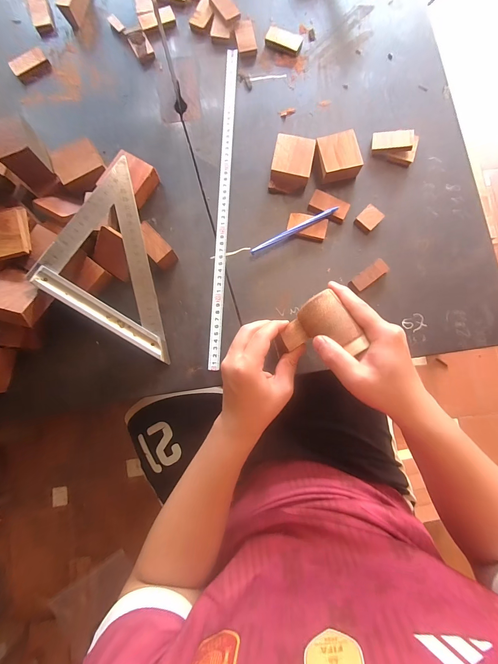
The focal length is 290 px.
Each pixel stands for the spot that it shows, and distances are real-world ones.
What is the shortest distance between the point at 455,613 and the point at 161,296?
43.8 centimetres

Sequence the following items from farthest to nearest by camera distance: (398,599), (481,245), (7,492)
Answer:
(7,492)
(481,245)
(398,599)

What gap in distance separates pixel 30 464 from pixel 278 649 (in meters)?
1.341

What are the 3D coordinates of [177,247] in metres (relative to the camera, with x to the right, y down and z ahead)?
(-0.101, -0.121, 0.416)

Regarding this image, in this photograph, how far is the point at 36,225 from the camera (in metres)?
0.361

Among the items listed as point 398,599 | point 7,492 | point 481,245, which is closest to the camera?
point 398,599

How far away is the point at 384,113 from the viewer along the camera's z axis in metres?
0.447

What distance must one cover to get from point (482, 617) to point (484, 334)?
31.3 centimetres

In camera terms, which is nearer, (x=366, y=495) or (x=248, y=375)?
(x=248, y=375)

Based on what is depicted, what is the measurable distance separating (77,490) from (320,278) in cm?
133.7

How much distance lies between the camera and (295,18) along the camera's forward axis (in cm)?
46.2

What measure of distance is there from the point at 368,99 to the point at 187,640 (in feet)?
2.348

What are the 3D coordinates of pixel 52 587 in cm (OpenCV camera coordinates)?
(-78.3, 101.9, 116.4)

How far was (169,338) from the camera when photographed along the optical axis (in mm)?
400

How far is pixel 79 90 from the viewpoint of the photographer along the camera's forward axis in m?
0.450

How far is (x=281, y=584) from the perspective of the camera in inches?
12.48

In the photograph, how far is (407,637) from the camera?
221mm

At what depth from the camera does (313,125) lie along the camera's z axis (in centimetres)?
44.6

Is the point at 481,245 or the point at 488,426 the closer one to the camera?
the point at 481,245

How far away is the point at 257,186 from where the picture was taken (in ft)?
1.412

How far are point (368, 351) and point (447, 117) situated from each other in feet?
1.394

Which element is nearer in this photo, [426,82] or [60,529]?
[426,82]

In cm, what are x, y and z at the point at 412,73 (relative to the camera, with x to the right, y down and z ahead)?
(25.6, -40.4, 45.6)
